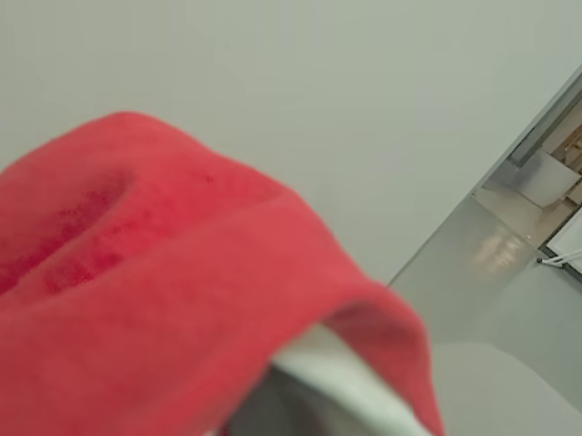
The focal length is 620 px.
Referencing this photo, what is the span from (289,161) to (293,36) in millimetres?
169

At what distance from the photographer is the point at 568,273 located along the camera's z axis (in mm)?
3361

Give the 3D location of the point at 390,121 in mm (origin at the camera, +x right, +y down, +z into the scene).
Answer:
(118, -117, 764)

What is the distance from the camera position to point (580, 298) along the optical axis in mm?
3178

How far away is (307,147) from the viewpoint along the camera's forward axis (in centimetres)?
70.2

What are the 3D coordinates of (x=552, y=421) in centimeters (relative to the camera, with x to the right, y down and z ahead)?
(27.3, 21.5, 71.5)

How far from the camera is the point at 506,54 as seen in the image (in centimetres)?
81.2

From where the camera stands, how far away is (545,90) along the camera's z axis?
940 mm

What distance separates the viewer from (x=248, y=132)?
626 millimetres

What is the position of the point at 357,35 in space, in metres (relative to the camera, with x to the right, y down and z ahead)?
(0.066, -0.184, 0.623)

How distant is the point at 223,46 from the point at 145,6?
92 mm

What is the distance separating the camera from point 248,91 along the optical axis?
586mm

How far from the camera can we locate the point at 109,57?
1.523 ft

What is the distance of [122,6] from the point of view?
0.44 meters

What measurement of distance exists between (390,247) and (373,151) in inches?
10.34
